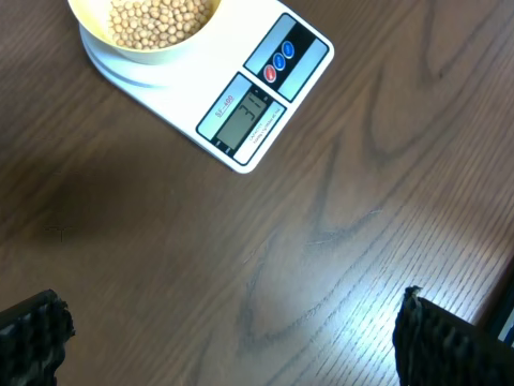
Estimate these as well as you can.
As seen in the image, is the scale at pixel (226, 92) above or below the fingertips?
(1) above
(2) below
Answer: 1
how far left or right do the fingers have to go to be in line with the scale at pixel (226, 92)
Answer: left 0.008 m
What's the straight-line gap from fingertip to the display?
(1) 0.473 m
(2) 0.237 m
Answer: 2
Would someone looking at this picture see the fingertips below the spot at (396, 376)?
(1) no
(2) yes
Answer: 1
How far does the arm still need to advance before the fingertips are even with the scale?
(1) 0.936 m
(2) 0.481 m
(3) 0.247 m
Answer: 3
